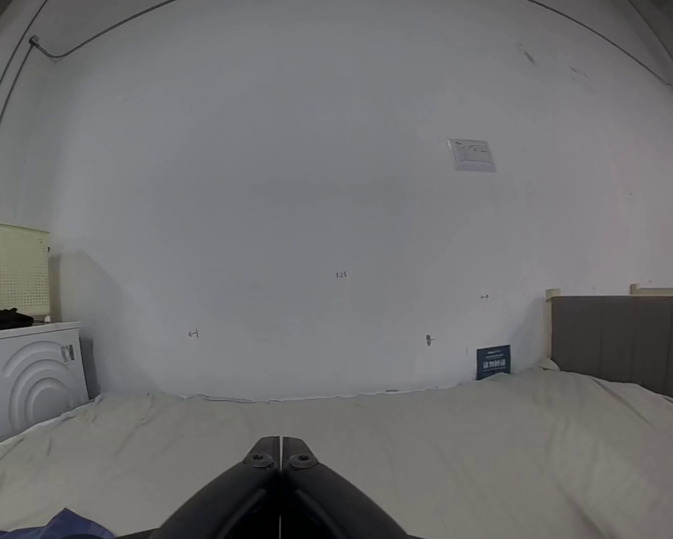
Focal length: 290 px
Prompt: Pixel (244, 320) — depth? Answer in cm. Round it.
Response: About 113cm from the camera.

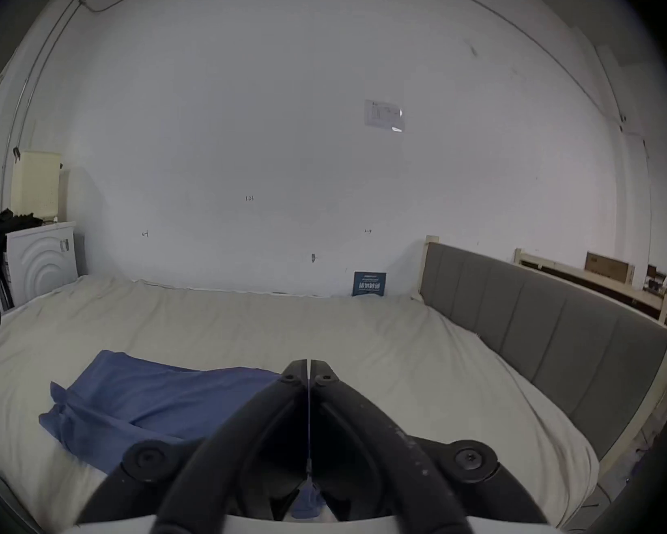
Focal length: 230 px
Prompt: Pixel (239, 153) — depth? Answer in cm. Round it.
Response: About 100cm from the camera.

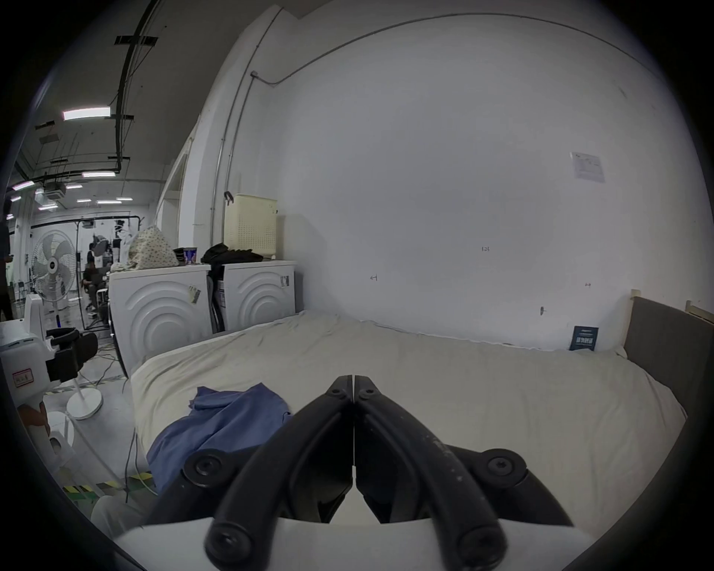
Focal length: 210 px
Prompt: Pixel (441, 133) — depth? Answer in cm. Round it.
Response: About 95cm from the camera.

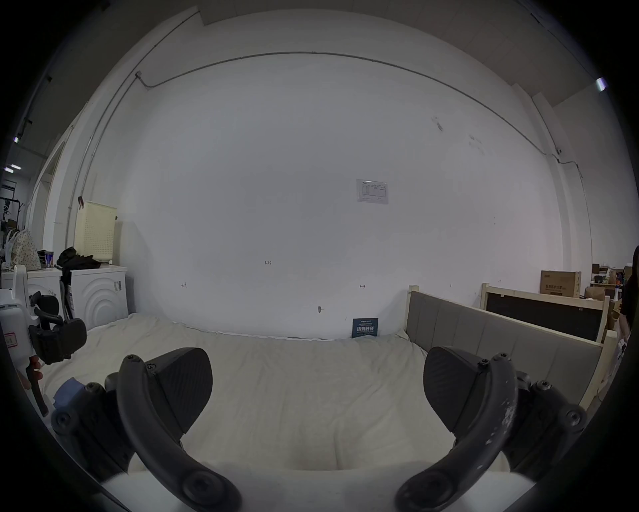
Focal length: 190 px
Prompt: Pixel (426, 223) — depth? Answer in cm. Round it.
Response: About 123cm from the camera.

